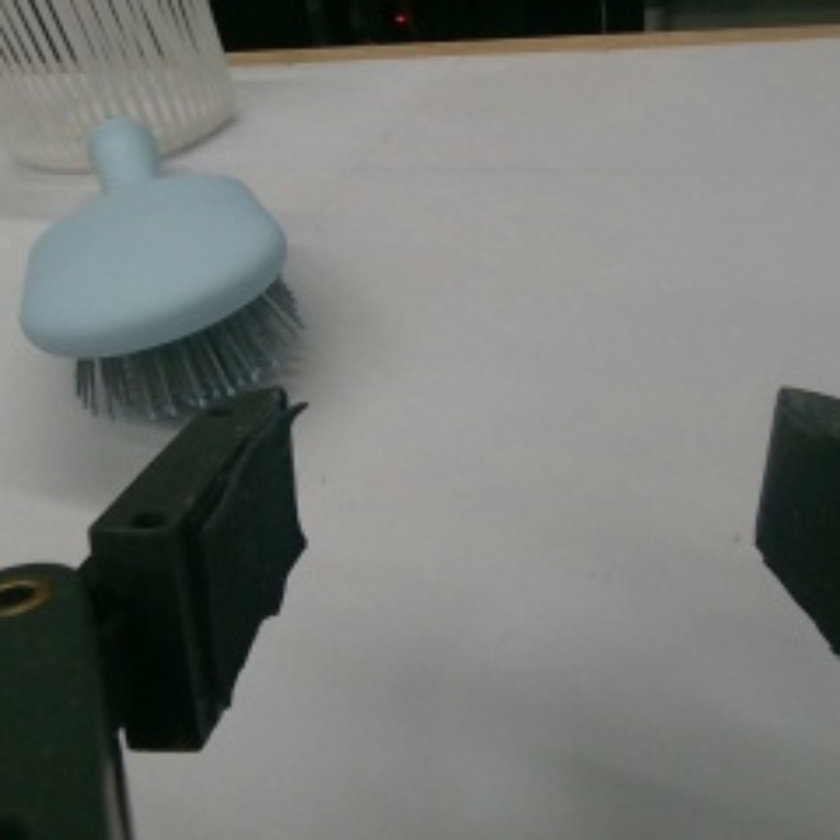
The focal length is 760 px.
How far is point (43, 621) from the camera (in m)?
0.063
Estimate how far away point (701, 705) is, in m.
0.135
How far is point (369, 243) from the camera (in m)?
0.278
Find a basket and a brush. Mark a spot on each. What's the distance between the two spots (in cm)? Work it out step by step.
Basket: pixel (68, 61), depth ≈ 33.0 cm
Brush: pixel (155, 299), depth ≈ 18.0 cm
Difference in the image plane ≈ 16.3 cm
Depth difference = 33.0 − 18.0 = 15.0 cm
Distance = √(difference in the image plane² + depth difference²) = √(16.3² + 15.0²) = 22.2 cm
